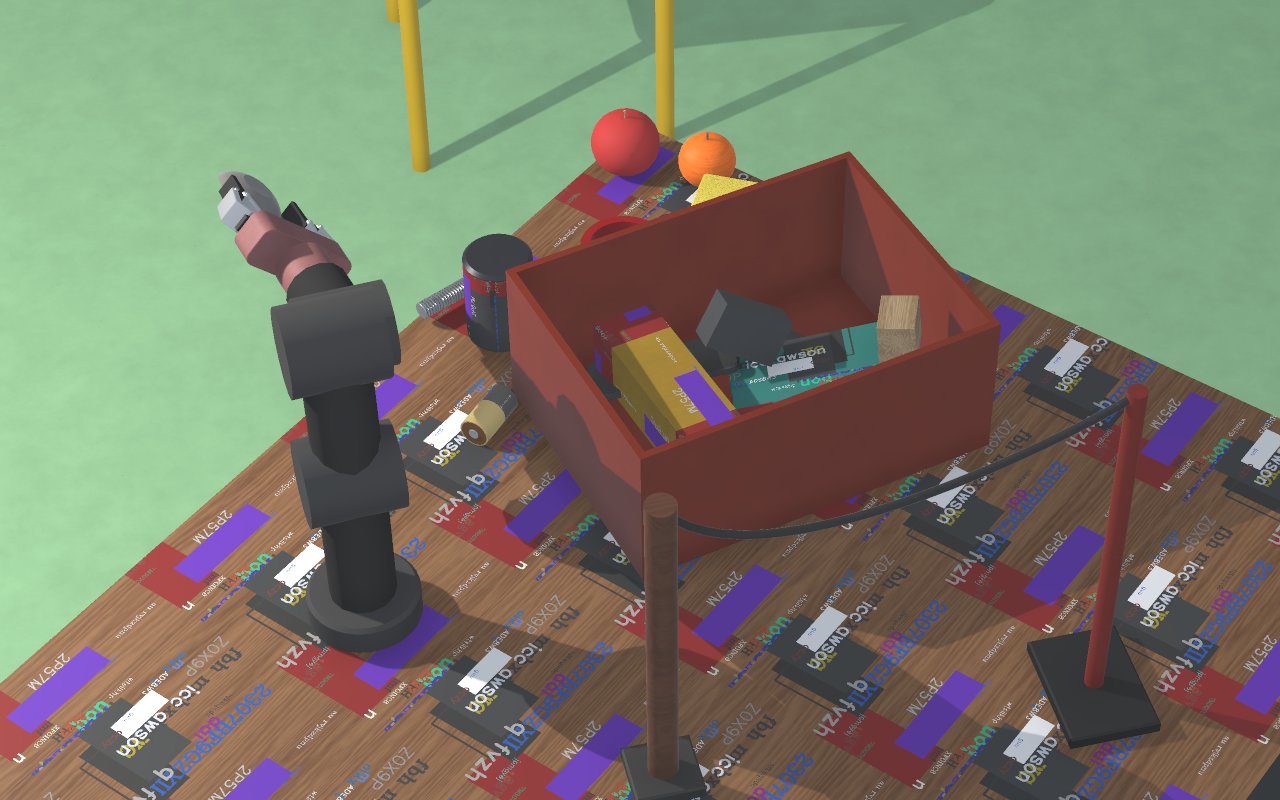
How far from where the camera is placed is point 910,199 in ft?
14.491

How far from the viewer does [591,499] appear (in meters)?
2.943

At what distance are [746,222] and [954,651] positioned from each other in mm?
531

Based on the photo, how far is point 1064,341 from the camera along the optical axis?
3110mm

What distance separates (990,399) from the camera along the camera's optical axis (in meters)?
2.955

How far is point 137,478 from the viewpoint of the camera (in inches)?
158.34

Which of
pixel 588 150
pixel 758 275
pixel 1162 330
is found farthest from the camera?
pixel 588 150

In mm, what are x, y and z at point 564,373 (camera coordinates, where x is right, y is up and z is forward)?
(-75, 26, 2884)

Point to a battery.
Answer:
[489,415]

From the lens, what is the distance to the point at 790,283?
124.16 inches

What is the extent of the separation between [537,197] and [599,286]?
1.431 m

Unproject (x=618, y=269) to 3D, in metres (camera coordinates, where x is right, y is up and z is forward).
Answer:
(-0.022, 0.135, 3.013)

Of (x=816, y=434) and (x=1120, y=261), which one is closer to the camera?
(x=816, y=434)

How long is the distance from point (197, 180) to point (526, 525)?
1.701m

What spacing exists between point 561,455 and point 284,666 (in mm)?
376

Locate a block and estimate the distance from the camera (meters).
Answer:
[744,327], 2.944 meters

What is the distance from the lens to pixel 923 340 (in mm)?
3044

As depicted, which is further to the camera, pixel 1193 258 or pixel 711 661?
pixel 1193 258

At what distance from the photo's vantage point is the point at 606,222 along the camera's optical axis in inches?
126.71
